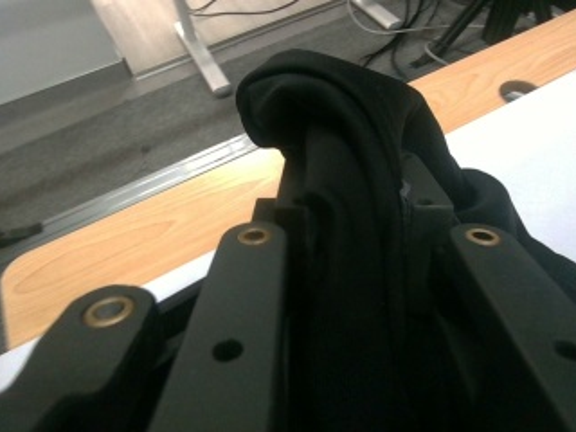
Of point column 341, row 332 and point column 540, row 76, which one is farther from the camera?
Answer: point column 540, row 76
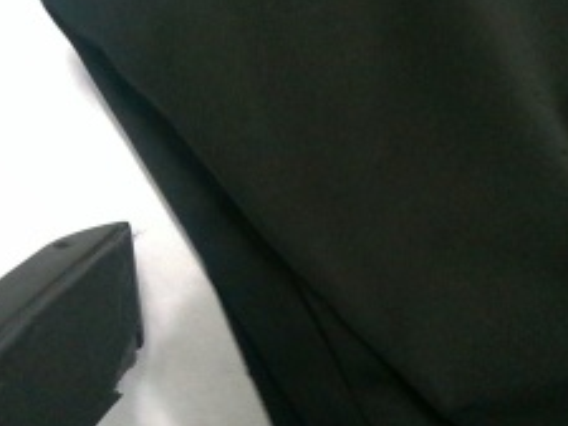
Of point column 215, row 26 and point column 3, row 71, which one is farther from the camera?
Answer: point column 3, row 71
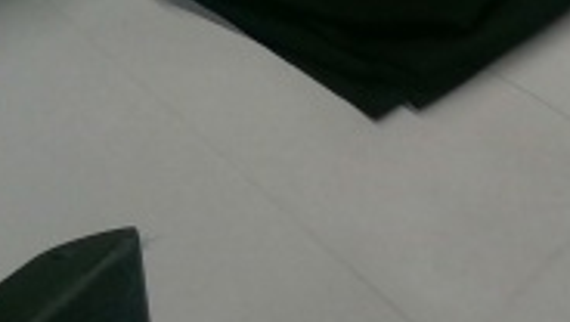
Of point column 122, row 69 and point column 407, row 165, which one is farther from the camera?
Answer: point column 122, row 69
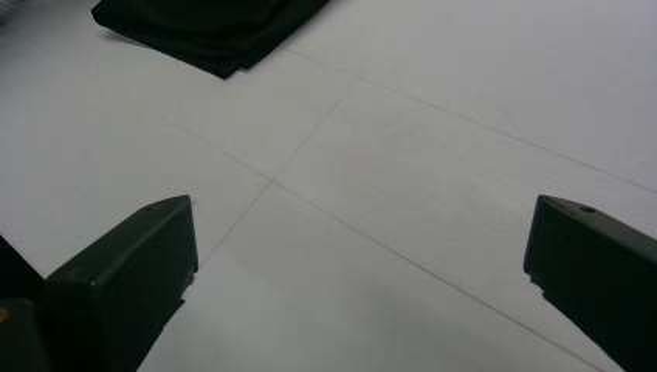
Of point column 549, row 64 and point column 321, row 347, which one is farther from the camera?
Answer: point column 549, row 64
